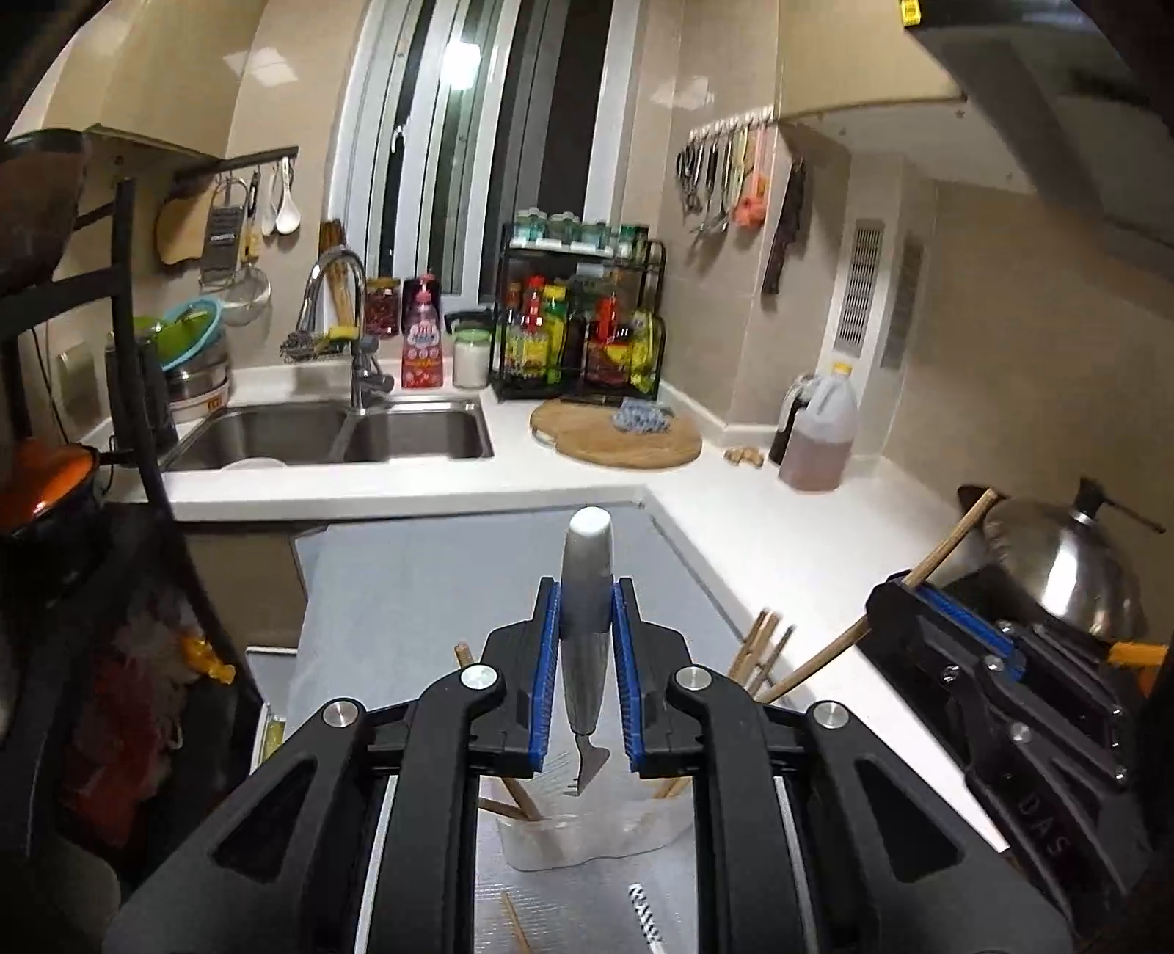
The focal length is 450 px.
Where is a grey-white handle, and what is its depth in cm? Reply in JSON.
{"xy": [585, 580], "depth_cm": 10.2}
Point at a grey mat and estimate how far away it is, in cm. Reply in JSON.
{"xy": [412, 588], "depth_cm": 51.0}
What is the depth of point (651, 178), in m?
1.01
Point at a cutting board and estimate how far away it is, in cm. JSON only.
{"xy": [617, 441], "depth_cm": 83.0}
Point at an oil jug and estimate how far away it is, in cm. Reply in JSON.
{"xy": [819, 434], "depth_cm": 72.7}
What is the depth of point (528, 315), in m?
0.96
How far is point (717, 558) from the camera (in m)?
0.56
